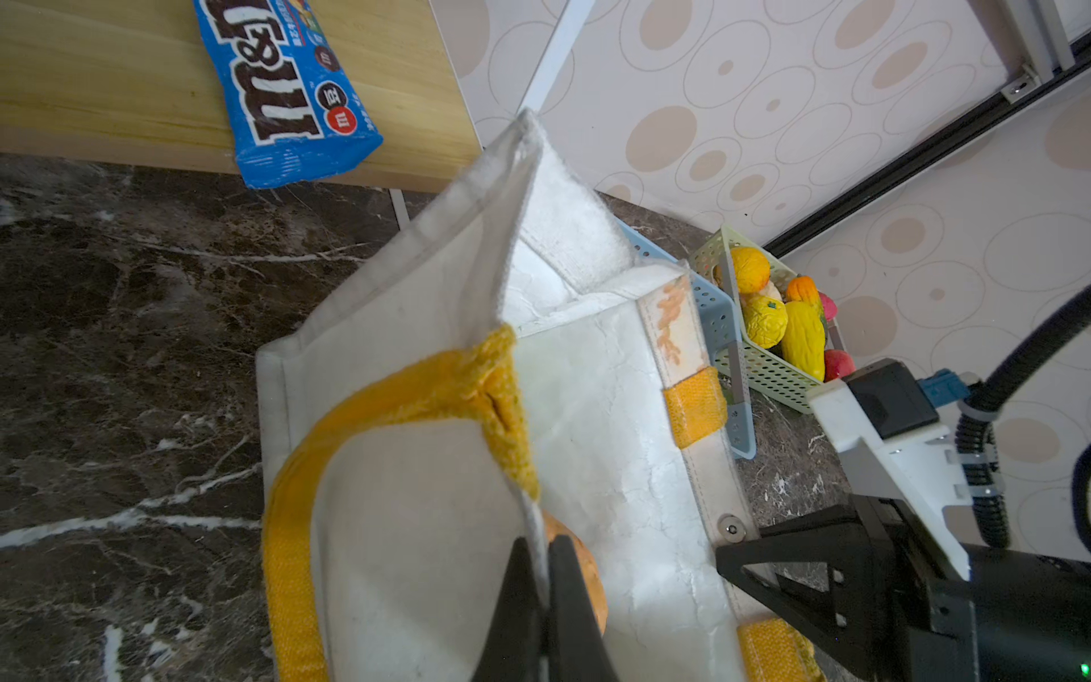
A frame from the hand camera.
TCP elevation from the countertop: 9.2 in
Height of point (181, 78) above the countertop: 6.5 in
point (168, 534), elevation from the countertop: 0.0 in
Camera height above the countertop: 12.8 in
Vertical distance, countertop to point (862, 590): 8.5 in
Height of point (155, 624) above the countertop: 0.0 in
